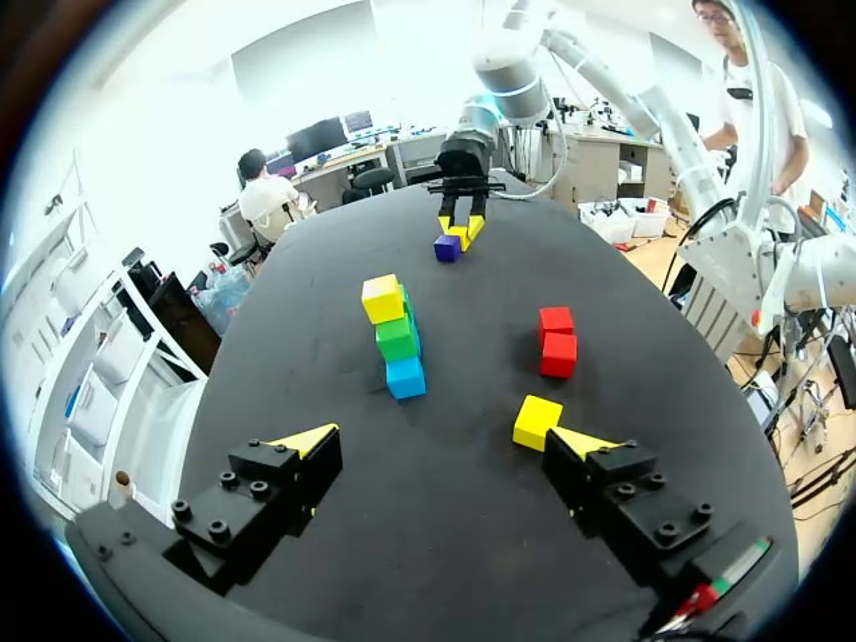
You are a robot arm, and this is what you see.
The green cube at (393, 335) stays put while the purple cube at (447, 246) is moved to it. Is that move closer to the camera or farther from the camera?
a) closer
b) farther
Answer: a) closer
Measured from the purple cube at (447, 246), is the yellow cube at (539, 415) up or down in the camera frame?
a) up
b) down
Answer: b) down
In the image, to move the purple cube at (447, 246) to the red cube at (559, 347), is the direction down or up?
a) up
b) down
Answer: b) down
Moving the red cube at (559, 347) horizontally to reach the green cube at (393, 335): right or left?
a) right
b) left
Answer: b) left
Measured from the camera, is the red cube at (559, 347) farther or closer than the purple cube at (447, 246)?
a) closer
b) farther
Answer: a) closer
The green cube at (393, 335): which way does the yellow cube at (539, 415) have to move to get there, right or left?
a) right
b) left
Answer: b) left
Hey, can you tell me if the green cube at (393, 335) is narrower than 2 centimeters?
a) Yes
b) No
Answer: b) No
